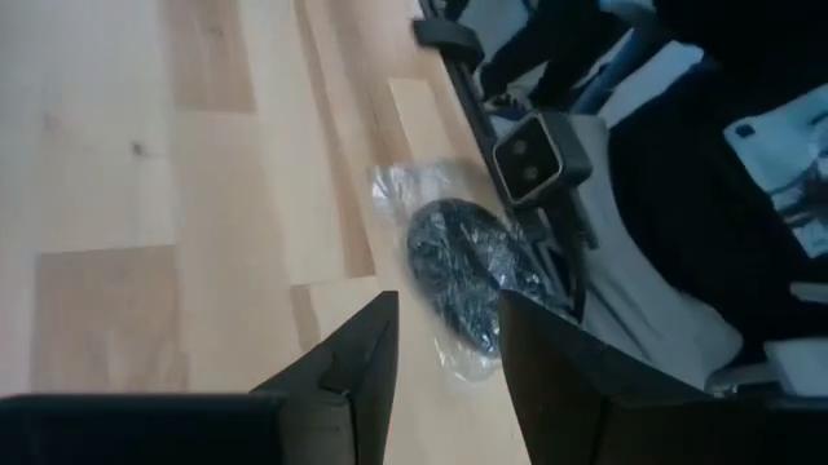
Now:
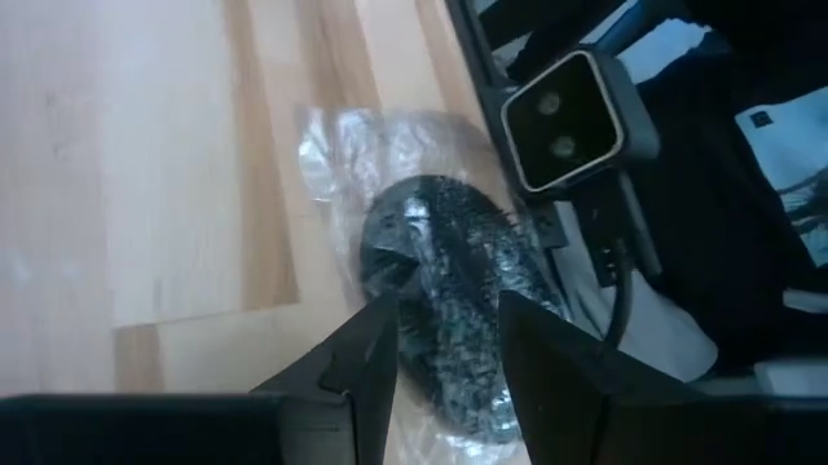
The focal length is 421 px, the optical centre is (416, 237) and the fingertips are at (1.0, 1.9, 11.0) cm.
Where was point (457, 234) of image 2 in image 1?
[466, 232]
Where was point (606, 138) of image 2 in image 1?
[554, 166]
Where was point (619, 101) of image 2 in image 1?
[560, 143]
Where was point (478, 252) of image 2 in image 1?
[480, 243]
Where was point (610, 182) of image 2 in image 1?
[562, 193]
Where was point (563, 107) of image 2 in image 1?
[528, 149]
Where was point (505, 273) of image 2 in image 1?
[499, 255]
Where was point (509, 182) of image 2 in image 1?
[501, 199]
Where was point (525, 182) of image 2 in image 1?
[511, 198]
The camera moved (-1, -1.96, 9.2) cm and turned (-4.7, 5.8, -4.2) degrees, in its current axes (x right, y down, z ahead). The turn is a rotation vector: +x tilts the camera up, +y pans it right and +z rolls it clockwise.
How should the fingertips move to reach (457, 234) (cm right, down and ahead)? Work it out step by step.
In image 1: (466, 232)
Lens distortion: small
Corrected for the turn = (466, 232) rotated by (4.7, -5.8, 4.2) degrees = (425, 200)
Disparity in y = 200 − 234 = -34 px
Pixels from centre = 200 − 237 = -37 px
Depth = (focal length × move down − pixels from centre × move ahead) ÷ disparity = (421 × (-1.96) − (-37) × 9.2) ÷ (-34) = (-825.16 − (-340.4)) ÷ (-34) = -484.76 ÷ (-34) = 14.3 cm
Right of the camera = (x − centre x) × depth ÷ focal length = (457 − 416) × 14.3 ÷ 421 = 1.4 cm
Down from the camera = (y − centre y) × depth ÷ focal length = (234 − 237) × 14.3 ÷ 421 = -0.1 cm
Offset = (right, down, depth) − fingertips = (1.4, -0.1, 14.3) − (1.0, 1.9, 11.0) = (0.4, -2.0, 3.3) cm
Between the fingers? no
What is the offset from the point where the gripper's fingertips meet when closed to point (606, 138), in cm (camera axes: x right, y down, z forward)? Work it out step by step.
In image 1: (554, 166)
Lens distortion: small
Corrected for the turn = (554, 166) rotated by (4.7, -5.8, 4.2) degrees = (516, 141)
Disparity in x = 516 − 606 = -90 px
Pixels from centre = 516 − 416 = 100 px
Depth = (focal length × move right − pixels from centre × move ahead) ÷ disparity = (421 × (-1) − 100 × 9.2) ÷ (-90) = (-421 − 920) ÷ (-90) = -1341 ÷ (-90) = 14.9 cm
Right of the camera = (x − centre x) × depth ÷ focal length = (606 − 416) × 14.9 ÷ 421 = 6.7 cm
Down from the camera = (y − centre y) × depth ÷ focal length = (138 − 237) × 14.9 ÷ 421 = -3.5 cm
Offset = (right, down, depth) − fingertips = (6.7, -3.5, 14.9) − (1.0, 1.9, 11.0) = (5.7, -5.4, 3.9) cm
Between the fingers? no
